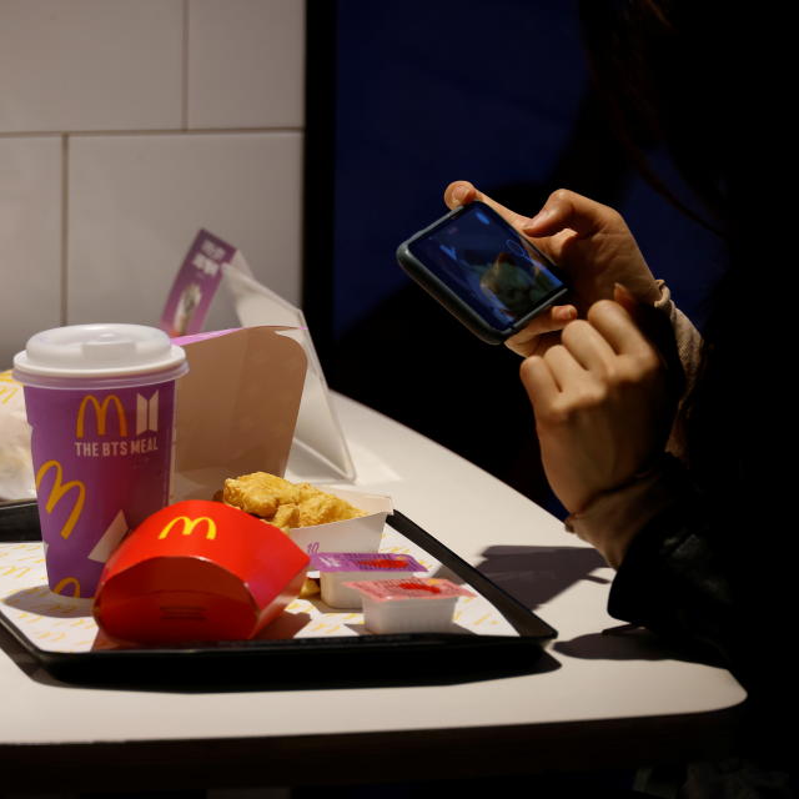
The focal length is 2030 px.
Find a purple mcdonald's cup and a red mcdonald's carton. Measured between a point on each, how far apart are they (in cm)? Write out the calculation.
Purple mcdonald's cup: at (98, 440), depth ≈ 111.4 cm
Red mcdonald's carton: at (197, 577), depth ≈ 105.2 cm
Difference across the image ≈ 8.9 cm
Depth difference = 111.4 − 105.2 = 6.2 cm
Straight-line distance = √(difference across the image² + depth difference²) = √(8.9² + 6.2²) = 10.8 cm
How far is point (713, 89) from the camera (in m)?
1.131
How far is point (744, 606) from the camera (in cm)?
107.6
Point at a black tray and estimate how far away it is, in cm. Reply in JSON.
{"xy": [257, 651], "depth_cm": 103.7}
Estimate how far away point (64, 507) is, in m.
1.130
